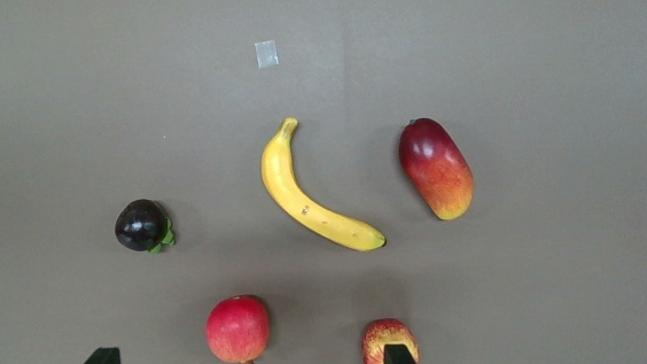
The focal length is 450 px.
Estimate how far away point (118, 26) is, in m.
0.54
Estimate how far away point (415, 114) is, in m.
0.53
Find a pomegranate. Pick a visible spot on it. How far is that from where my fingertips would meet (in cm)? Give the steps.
Where the fingertips would meet: pixel (255, 355), depth ≈ 16.4 cm
Pomegranate: pixel (239, 330), depth ≈ 51.4 cm
Ahead = object depth - fingertip depth = 51.4 - 16.4 = 35.0 cm
Right of the fingertips ≈ -4.1 cm
Down from the fingertips ≈ 10.3 cm
Straight-line distance = √(ahead² + right² + down²) = √(35.0² + (-4.1)² + 10.3²) = 36.7 cm
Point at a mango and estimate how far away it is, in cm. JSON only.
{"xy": [437, 168], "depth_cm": 48.2}
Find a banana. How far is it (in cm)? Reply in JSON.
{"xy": [305, 209], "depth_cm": 51.6}
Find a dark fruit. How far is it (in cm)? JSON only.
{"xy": [142, 226], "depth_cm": 52.0}
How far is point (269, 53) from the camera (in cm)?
53.3
